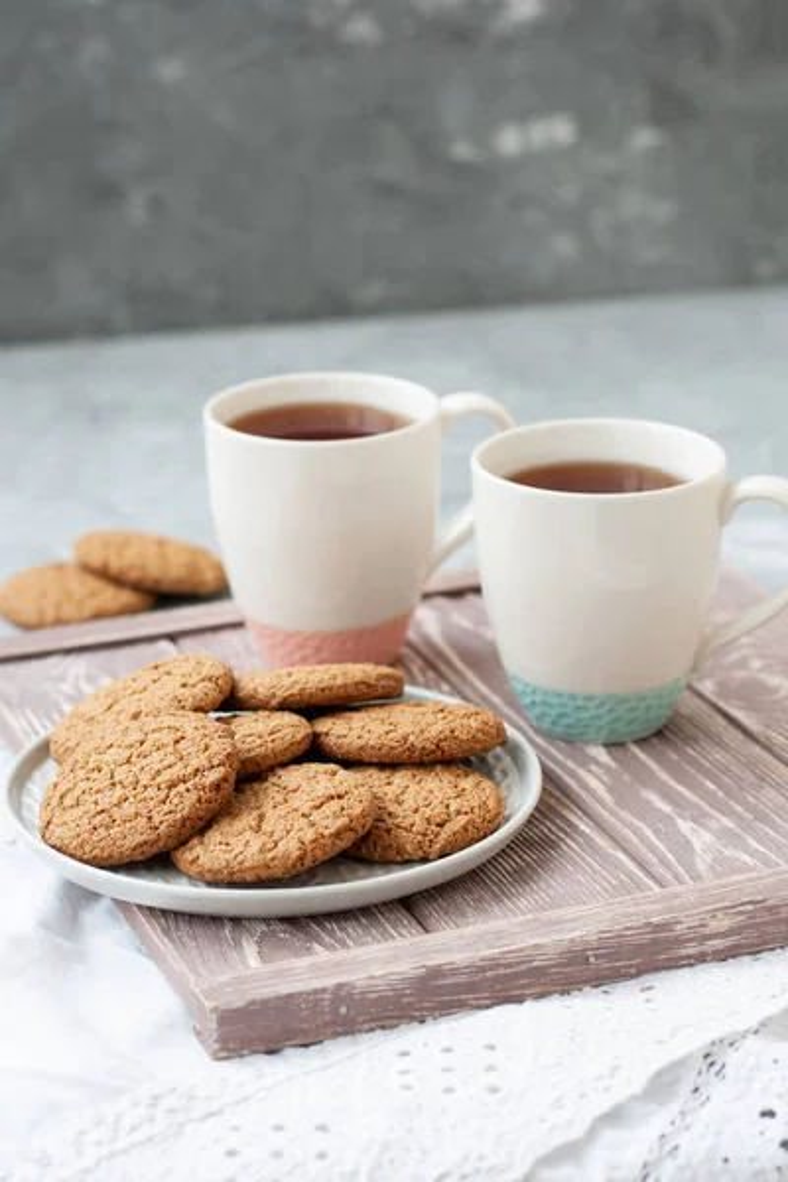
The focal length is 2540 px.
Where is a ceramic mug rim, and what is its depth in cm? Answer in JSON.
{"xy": [601, 422], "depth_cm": 92.0}
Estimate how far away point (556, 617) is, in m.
0.881
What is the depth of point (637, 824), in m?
0.838
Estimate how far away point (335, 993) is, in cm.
74.6
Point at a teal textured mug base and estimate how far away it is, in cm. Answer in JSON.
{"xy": [597, 712], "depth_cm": 89.1}
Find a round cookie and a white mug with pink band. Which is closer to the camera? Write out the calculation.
Round cookie: pixel (280, 826), depth ≈ 78.3 cm
White mug with pink band: pixel (331, 507), depth ≈ 92.8 cm
Compare the depths: 78.3 < 92.8
Closer to the camera: round cookie
